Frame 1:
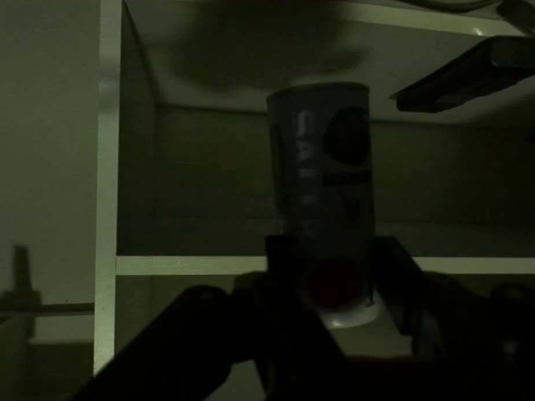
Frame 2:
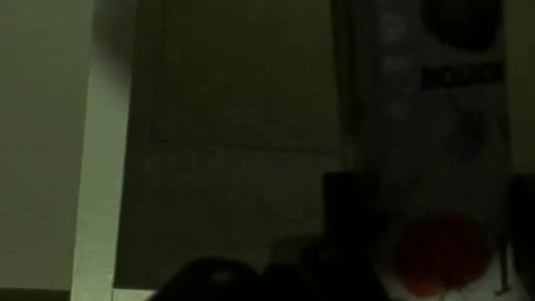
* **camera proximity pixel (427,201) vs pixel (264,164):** Pixel (427,201).
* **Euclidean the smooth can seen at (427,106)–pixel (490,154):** 2 cm.
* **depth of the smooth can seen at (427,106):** 15 cm.
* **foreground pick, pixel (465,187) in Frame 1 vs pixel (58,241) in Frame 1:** Pixel (58,241) in Frame 1.
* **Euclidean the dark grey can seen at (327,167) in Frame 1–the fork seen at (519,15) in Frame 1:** 25 cm.
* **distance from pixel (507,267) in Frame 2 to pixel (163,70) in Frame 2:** 47 cm.
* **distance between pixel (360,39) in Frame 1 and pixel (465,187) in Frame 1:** 51 cm.
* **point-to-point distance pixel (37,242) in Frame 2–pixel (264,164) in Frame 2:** 20 cm.
